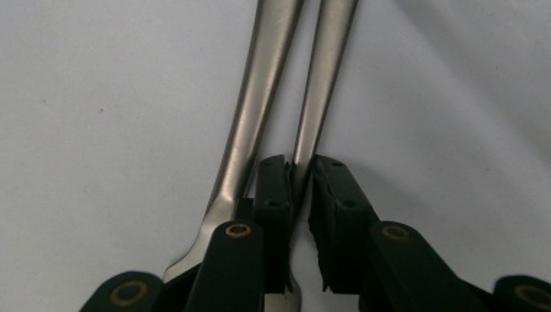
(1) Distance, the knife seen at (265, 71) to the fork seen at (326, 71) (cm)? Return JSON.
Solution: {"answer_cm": 2.0}
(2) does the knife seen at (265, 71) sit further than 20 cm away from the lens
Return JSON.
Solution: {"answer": false}
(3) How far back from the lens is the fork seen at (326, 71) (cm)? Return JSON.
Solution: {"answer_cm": 10.5}
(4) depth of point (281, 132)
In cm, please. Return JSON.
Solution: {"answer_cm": 10.8}
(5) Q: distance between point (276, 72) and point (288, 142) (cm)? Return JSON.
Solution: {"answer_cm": 2.3}
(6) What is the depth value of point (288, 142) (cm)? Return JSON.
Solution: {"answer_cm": 10.6}
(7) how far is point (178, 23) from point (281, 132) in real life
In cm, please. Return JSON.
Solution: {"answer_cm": 5.2}
